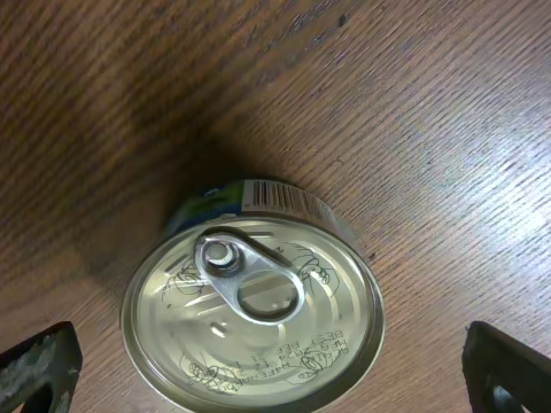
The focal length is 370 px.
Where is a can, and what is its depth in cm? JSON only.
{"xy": [253, 320], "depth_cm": 10.8}
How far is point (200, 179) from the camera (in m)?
0.125
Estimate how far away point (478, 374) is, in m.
0.088
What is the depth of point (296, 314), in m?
0.110
